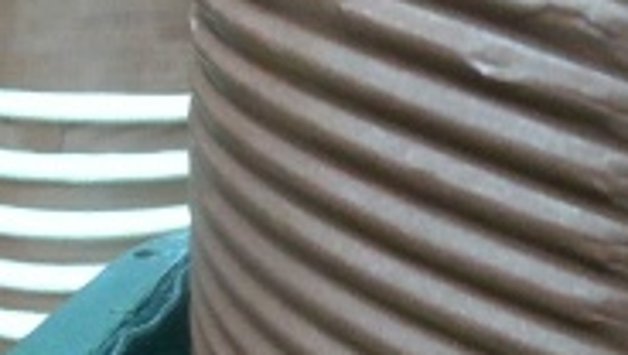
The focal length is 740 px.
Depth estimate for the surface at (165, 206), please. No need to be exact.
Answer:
20cm
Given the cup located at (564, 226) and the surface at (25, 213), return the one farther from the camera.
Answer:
the surface at (25, 213)
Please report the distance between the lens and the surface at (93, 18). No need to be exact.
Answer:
19cm
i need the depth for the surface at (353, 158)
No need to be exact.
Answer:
5cm
